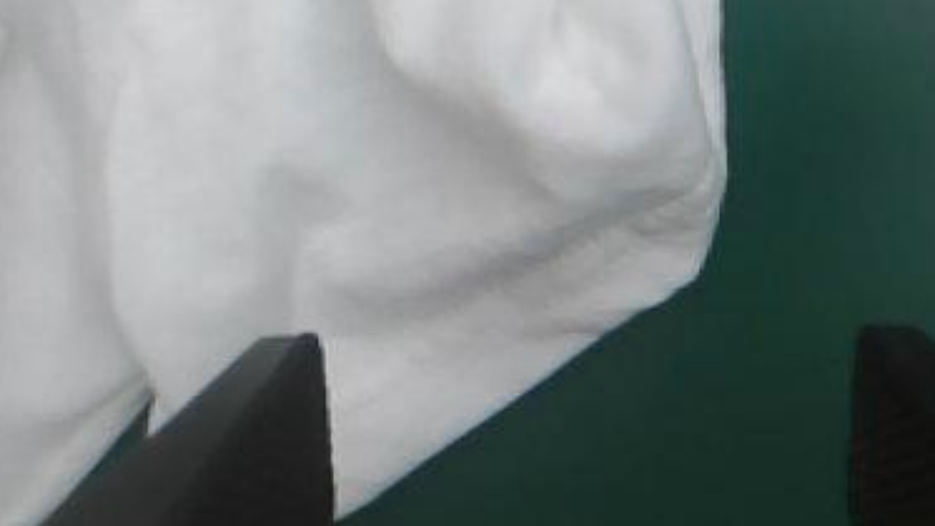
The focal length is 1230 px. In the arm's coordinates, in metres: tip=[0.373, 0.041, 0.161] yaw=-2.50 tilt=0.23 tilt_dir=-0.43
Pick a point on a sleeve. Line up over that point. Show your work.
Sleeve: pixel (442, 53)
Where the gripper would land: (619, 233)
Error right in the picture ~ -0.025 m
Error up in the picture ~ 0.029 m
Picture right, in the arm's axes = (cos(yaw), sin(yaw)) = (cos(-2.50), sin(-2.50)) = (-0.801, -0.598)
Picture up, in the arm's axes = (-sin(yaw), cos(yaw)) = (0.598, -0.801)
Move = error right * picture right + error up * picture up = -0.025 * (-0.801, -0.598) + 0.029 * (0.598, -0.801) = (0.037, -0.008) m
Goal = tip + move = (0.373, 0.041) + (0.037, -0.008) = (0.410, 0.033) m
Distance to move = sqrt(0.037**2 + (-0.008)**2) = 0.038 m
Lined up already (within 0.02 m)? 0.038 >= 0.02, so no
